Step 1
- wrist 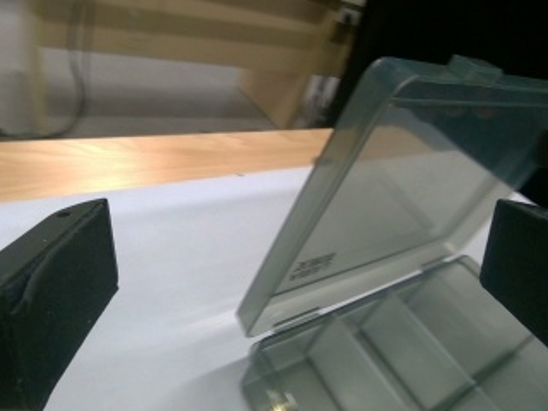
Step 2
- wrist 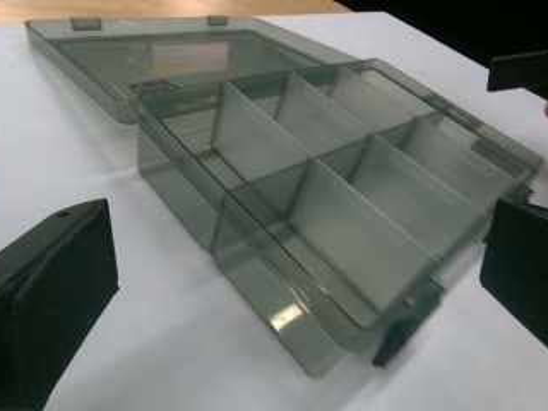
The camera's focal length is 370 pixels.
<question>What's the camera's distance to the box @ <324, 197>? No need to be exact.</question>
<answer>~162 millimetres</answer>
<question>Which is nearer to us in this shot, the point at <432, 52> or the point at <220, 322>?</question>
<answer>the point at <220, 322></answer>
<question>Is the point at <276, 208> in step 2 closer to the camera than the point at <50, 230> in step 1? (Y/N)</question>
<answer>N</answer>
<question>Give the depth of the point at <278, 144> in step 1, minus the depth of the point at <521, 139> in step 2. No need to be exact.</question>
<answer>103 millimetres</answer>
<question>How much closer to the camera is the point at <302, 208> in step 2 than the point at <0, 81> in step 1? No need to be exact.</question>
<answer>1392 millimetres</answer>
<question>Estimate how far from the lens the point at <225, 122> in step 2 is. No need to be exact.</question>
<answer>~193 millimetres</answer>
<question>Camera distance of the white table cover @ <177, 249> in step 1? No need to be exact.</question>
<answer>~251 millimetres</answer>
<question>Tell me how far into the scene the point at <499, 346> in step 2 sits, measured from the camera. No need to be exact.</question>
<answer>~171 millimetres</answer>
